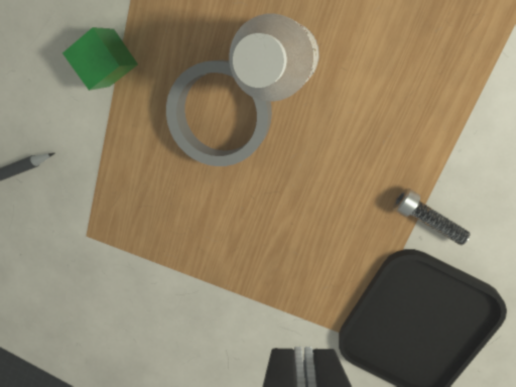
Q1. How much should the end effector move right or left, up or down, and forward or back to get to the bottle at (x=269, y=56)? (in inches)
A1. left 0.2 inches, up 1.3 inches, forward 7.2 inches

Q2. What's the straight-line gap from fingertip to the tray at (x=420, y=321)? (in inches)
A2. about 15.3 inches

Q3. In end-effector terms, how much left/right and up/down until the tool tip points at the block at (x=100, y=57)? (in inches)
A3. left 6.0 inches, up 0.1 inches

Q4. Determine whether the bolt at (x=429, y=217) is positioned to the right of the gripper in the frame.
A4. yes

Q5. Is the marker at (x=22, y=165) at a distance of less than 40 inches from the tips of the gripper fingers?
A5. yes

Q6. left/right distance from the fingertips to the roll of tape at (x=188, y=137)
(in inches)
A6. left 3.2 inches

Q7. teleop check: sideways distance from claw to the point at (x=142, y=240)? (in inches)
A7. left 5.6 inches

